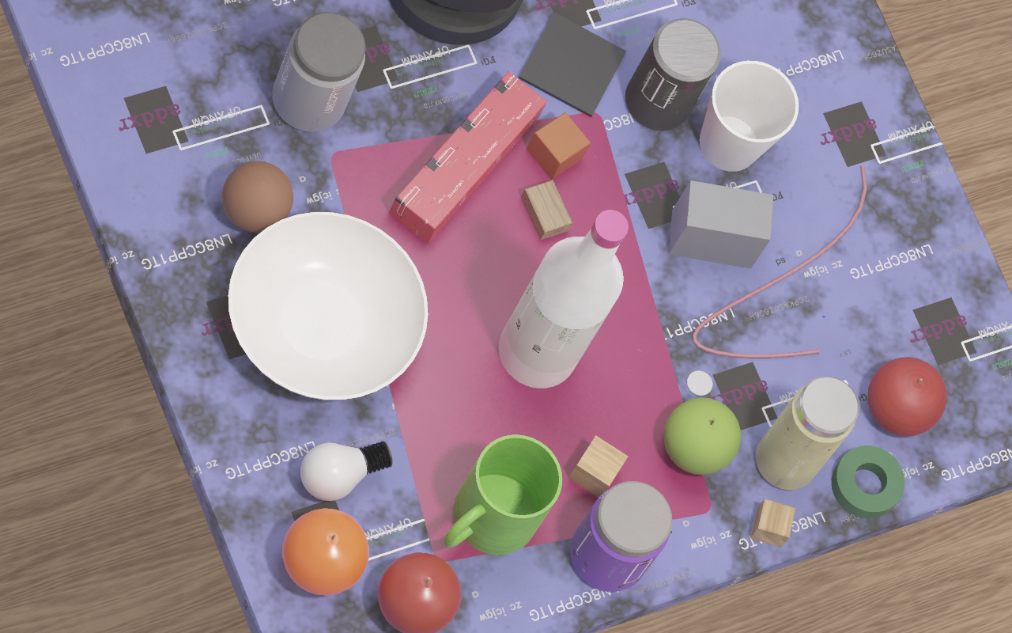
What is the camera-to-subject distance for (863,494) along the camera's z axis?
13.307 ft

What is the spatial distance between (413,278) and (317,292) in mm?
92

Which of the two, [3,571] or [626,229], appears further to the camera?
[3,571]

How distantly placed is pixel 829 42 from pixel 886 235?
0.684 feet

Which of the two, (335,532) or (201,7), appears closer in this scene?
(335,532)

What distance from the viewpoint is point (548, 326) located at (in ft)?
12.87

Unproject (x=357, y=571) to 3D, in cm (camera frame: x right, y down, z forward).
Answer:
(-13.3, 22.9, 388.5)

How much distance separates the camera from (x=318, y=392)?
3.97 m

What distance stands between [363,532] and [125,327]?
1.16 metres

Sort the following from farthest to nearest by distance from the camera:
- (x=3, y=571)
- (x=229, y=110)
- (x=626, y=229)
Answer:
(x=3, y=571) > (x=229, y=110) > (x=626, y=229)

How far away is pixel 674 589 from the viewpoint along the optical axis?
13.126 feet

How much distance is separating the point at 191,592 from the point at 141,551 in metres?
0.07

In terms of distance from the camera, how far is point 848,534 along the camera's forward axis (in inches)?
159.79

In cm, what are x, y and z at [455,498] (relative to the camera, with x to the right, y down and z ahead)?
(-4.6, 16.8, 398.3)

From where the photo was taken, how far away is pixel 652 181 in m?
4.15

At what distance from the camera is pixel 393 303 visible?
158.72 inches

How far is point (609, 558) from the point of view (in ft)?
12.82
